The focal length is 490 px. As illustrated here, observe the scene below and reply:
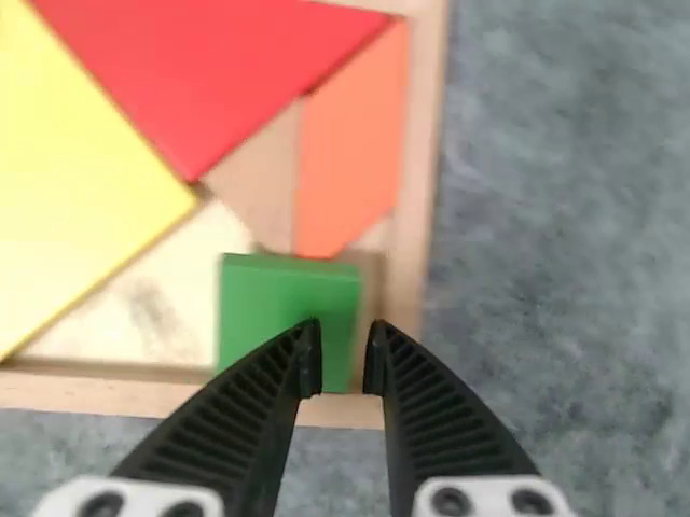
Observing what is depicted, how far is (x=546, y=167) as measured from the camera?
0.15 meters

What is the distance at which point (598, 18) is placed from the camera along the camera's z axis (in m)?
0.15

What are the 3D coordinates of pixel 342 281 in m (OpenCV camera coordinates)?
(0.000, 0.008, 0.132)

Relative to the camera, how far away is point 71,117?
128 millimetres

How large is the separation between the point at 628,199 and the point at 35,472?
19.4 centimetres

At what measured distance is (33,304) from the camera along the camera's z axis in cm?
13.1

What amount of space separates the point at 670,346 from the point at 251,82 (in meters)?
0.15

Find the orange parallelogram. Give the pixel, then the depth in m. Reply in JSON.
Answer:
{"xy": [350, 173], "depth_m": 0.137}

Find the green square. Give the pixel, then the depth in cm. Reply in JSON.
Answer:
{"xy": [283, 312], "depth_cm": 13.2}

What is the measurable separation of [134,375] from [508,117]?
0.432ft

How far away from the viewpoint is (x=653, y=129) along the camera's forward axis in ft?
0.50

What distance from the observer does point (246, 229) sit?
0.454 feet

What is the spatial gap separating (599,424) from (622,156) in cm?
8.6

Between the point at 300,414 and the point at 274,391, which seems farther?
the point at 300,414

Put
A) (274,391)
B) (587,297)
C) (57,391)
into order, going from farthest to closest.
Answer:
(587,297) → (57,391) → (274,391)

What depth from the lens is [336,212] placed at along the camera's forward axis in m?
0.14

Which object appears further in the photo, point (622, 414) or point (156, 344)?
point (622, 414)

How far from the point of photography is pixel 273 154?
0.14 meters

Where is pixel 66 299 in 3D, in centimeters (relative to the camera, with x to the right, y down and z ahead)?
(-7.4, 1.3, 13.2)
